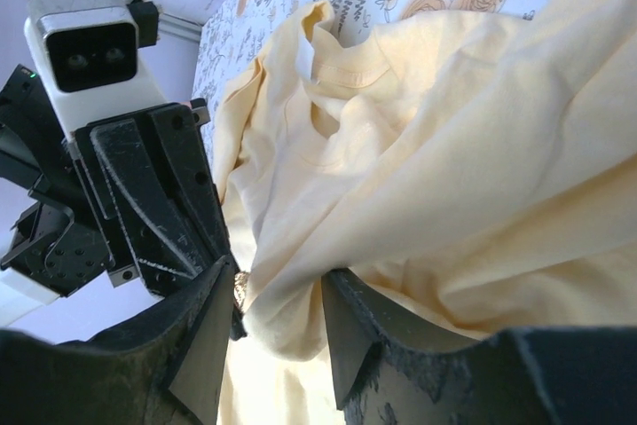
**Question:** The gripper needs to line up with the cloth located at column 433, row 152; what side-to-side move does that take in cm? Reply in plain English.
**Answer:** Maybe 5.4 cm right.

**Question:** how far away is the cloth located at column 433, row 152 from the camera in this shot
In cm, please. Reply in plain English.
**Answer:** That's 13.2 cm.

